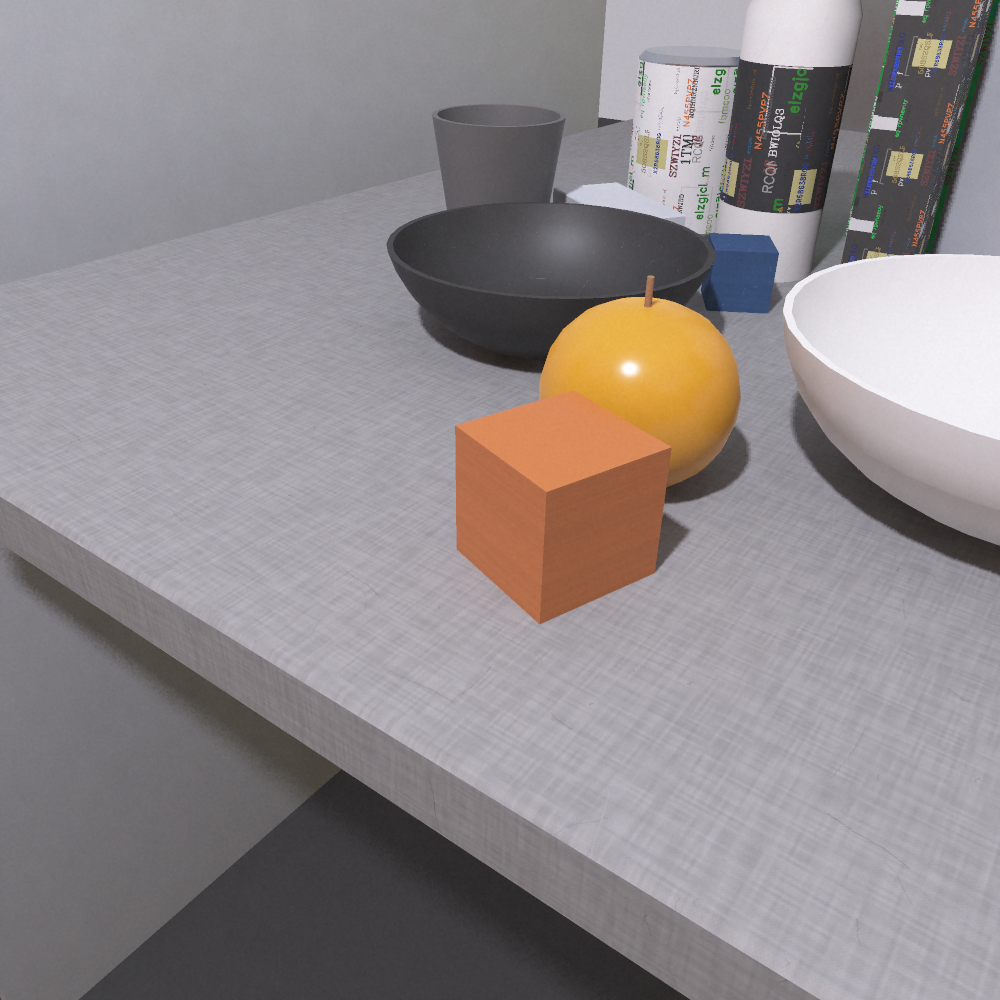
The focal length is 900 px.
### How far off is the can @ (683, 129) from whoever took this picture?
56.1 cm

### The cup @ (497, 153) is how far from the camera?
50.3 cm

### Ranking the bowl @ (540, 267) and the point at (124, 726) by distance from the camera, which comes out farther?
the point at (124, 726)

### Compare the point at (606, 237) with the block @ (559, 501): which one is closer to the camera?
the block @ (559, 501)

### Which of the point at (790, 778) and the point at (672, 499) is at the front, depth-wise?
the point at (790, 778)

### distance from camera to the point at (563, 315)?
37.3 cm

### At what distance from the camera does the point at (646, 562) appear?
28.0 cm

